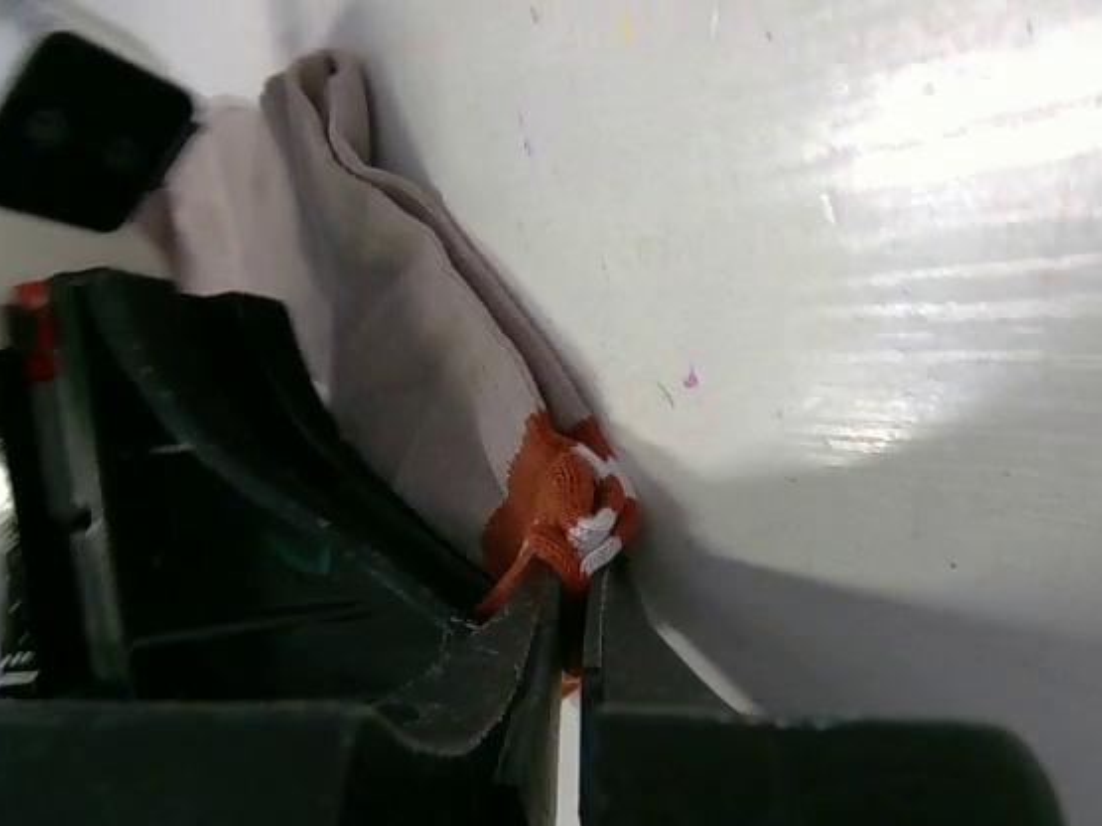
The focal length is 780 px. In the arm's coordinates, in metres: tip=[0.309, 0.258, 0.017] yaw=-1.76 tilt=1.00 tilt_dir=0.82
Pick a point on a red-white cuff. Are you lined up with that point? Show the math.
Red-white cuff: at (564, 507)
Where the gripper would land, going straight down: (598, 563)
Offset right in the picture: about 0.004 m
Offset up in the picture: about 0.016 m
Picture right, in the arm's axes = (cos(yaw), sin(yaw)) = (cos(-1.76), sin(-1.76)) = (-0.188, -0.982)
Picture up, in the arm's axes = (-sin(yaw), cos(yaw)) = (0.982, -0.188)
Move = offset right * picture right + offset up * picture up = 0.004 * (-0.188, -0.982) + 0.016 * (0.982, -0.188) = (0.015, -0.007) m
New position = tip + move = (0.309, 0.258) + (0.015, -0.007) = (0.324, 0.251) m
Length of the move = sqrt(0.015^2 + (-0.007)^2) = 0.017 m
Lined up (within 0.02 m)? 0.017 < 0.02, so yes
